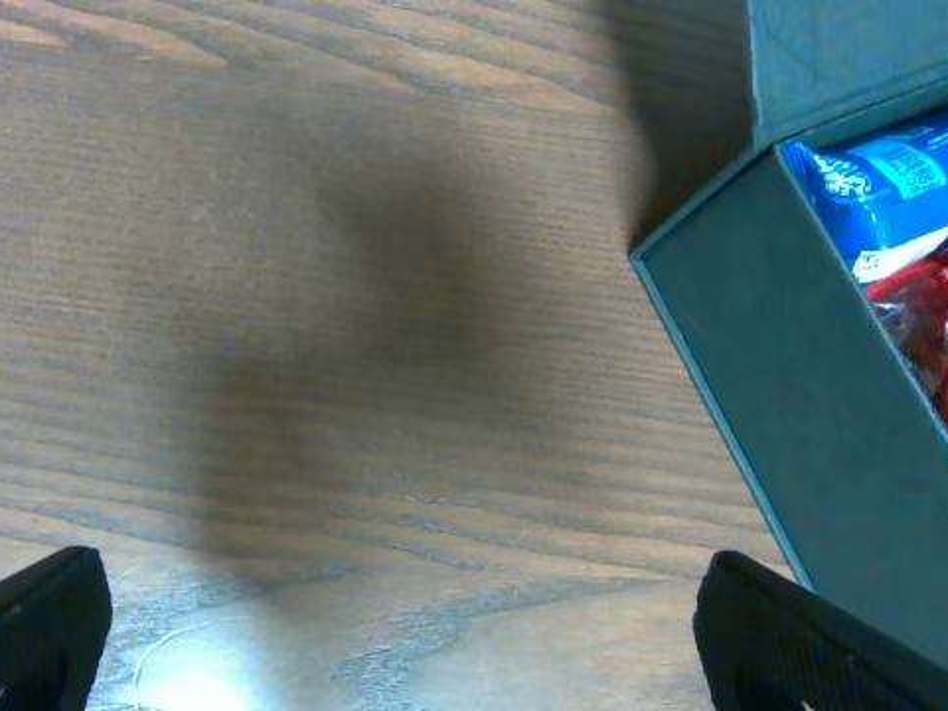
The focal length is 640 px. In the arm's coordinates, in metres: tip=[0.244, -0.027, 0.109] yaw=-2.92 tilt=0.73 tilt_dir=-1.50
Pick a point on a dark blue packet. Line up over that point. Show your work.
Dark blue packet: pixel (891, 186)
Going straight down, the gripper lands at: (345, 554)
Error right in the image ≈ 0.153 m
Error up in the image ≈ 0.106 m
Image right, in the arm's axes = (cos(yaw), sin(yaw)) = (cos(-2.92), sin(-2.92)) = (-0.976, -0.220)
Image up, in the arm's axes = (-sin(yaw), cos(yaw)) = (0.220, -0.976)
Move = error right × image right + error up × image up = 0.153 × (-0.976, -0.220) + 0.106 × (0.220, -0.976) = (-0.126, -0.137) m
Target = tip + move = (0.244, -0.027) + (-0.126, -0.137) = (0.118, -0.164) m
Length of the move = √((-0.126)² + (-0.137)²) = 0.186 m
Lined up to begin with (within 0.02 m)? 0.186 ≥ 0.02, so no
